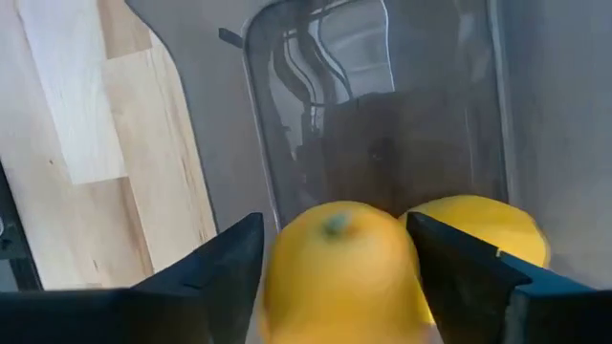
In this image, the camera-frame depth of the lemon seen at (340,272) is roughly nine centimetres.
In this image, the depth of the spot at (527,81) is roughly fifteen centimetres.
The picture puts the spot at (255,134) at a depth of seventeen centimetres.
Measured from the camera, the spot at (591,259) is fifteen centimetres away.
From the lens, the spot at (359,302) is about nine centimetres away.
